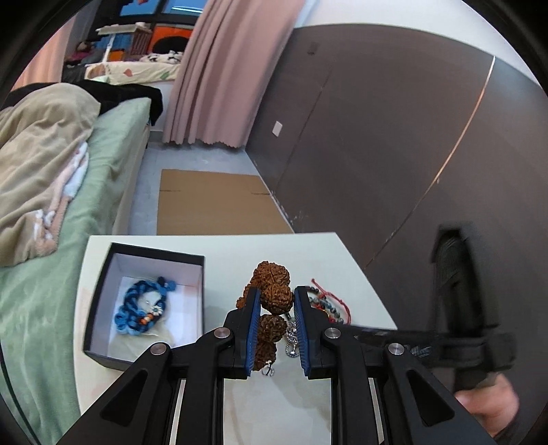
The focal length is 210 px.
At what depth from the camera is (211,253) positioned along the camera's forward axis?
0.283m

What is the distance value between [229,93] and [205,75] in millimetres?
240

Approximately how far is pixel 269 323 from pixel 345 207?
78.4cm

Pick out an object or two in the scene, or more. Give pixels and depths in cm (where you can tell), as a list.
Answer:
- brown rudraksha bead bracelet (272, 291)
- flat cardboard sheet (212, 202): 107.9 cm
- dark wall panel (376, 136): 66.1 cm
- blue braided bracelet (144, 304)
- white table (346, 263): 36.5 cm
- black box (102, 291): 14.1 cm

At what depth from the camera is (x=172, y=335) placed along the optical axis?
0.605 ft

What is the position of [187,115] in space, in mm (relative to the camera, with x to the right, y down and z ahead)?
(-620, -859, 1208)

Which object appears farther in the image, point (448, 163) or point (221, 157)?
point (221, 157)

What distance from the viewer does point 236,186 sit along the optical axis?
1.255m

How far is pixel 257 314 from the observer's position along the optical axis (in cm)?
9.8

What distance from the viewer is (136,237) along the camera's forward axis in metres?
0.250

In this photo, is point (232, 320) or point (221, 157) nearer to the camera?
point (232, 320)

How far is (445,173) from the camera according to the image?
454 millimetres

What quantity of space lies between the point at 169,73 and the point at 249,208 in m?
1.175

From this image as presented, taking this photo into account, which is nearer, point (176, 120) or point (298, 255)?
point (298, 255)

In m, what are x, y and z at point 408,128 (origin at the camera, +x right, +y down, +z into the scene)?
(0.452, -0.372, 0.543)

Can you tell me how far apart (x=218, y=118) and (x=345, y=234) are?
1.247 m

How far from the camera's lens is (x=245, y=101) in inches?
51.18

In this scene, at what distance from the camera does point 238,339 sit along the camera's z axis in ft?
0.248
